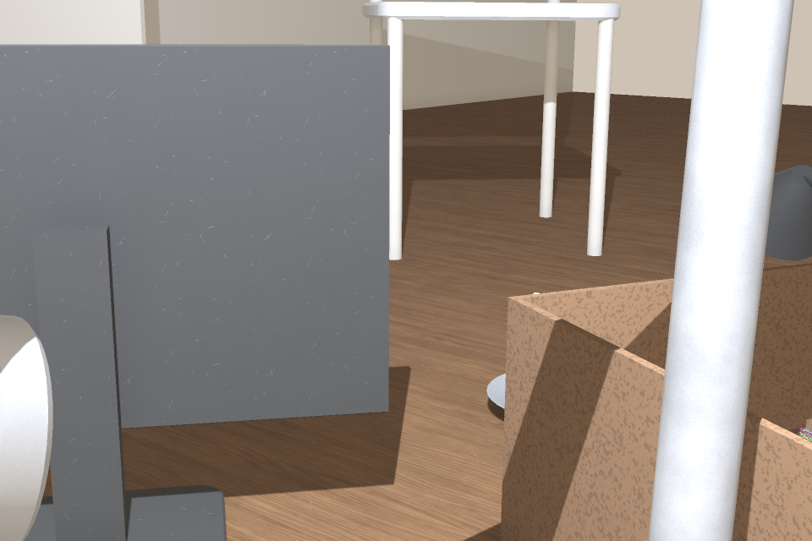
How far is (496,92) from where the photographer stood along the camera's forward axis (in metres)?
5.406

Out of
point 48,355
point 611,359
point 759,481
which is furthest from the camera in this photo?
point 48,355

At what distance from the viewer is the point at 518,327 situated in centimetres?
85.5

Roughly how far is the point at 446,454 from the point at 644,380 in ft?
1.408

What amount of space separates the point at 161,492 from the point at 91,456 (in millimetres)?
142

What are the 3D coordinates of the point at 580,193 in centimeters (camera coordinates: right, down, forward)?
(43.8, -19.2, 266.4)

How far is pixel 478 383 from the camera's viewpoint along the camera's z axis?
1.310m

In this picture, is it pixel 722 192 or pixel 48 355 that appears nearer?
pixel 722 192

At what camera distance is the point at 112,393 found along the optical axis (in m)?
0.850

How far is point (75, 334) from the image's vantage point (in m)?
0.833

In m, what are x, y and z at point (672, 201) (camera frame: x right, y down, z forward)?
(0.643, -0.167, 2.567)

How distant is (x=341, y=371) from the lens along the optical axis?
910 mm

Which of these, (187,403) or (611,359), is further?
(187,403)

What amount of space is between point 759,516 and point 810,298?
0.434 m

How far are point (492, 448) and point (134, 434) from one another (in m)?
0.386

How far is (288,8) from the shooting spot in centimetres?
417.2

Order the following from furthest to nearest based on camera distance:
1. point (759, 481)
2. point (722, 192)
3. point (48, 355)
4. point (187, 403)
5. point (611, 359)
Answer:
point (187, 403)
point (48, 355)
point (611, 359)
point (759, 481)
point (722, 192)

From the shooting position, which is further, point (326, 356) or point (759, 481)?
point (326, 356)

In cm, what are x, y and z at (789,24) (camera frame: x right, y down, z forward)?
(17.8, -11.4, 49.2)

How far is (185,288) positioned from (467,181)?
6.644ft

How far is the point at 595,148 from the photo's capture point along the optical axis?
6.391 ft

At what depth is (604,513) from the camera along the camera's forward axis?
76.3cm

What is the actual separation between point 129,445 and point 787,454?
0.735 meters
